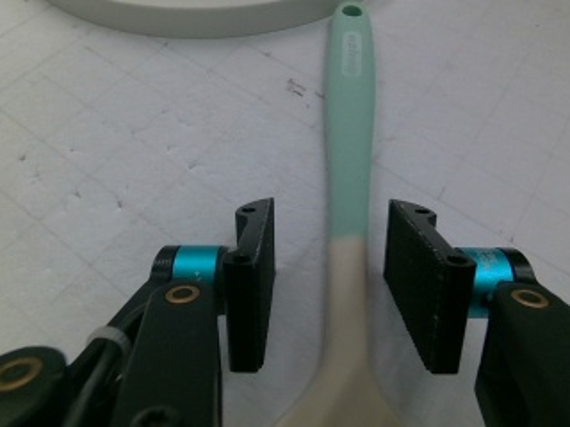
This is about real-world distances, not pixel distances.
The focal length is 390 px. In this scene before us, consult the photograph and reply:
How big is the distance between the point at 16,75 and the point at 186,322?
0.451 feet

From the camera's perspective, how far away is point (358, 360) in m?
0.098

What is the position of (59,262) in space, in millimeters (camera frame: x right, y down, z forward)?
(-64, 14, 111)

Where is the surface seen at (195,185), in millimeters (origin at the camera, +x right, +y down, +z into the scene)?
(-28, -9, 122)

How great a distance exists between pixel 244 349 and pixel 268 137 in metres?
0.077

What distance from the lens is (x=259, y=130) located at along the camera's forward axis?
5.20 inches

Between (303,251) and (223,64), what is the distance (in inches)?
3.20

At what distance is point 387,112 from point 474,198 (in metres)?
0.042

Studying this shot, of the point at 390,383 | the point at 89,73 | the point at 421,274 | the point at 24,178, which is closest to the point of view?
the point at 421,274

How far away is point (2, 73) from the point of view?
14.6cm

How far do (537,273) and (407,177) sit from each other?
46mm

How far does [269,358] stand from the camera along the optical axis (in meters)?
0.098

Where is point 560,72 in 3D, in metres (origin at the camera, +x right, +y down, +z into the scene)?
(0.106, -0.055, 0.145)

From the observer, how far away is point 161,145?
130 millimetres

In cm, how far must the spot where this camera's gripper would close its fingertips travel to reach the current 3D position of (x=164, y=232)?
4.8

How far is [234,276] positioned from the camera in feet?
0.228

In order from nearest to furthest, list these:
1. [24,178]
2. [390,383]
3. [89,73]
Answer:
[390,383] < [24,178] < [89,73]

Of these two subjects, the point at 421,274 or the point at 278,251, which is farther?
the point at 278,251

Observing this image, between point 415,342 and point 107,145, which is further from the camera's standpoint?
point 107,145

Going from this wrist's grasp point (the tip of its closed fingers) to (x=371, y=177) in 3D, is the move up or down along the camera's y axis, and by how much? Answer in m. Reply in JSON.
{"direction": "up", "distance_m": 0.019}

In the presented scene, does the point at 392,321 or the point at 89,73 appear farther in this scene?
the point at 89,73

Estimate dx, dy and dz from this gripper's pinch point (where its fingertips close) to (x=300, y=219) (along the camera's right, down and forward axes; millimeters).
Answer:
(-8, -6, 3)

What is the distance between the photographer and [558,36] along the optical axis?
15.4 cm

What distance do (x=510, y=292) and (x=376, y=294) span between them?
43 millimetres

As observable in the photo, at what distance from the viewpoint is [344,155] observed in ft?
0.401

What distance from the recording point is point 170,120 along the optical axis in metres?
0.134

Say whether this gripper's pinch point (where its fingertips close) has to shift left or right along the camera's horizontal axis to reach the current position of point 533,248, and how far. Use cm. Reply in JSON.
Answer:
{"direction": "right", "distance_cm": 6.1}
